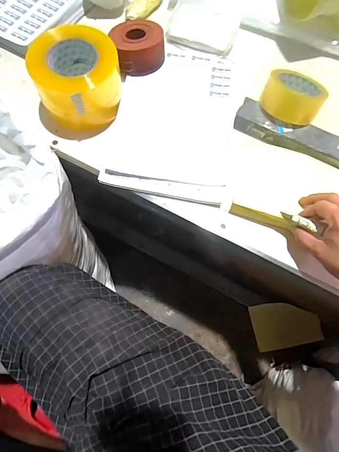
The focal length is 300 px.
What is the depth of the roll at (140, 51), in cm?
53.7
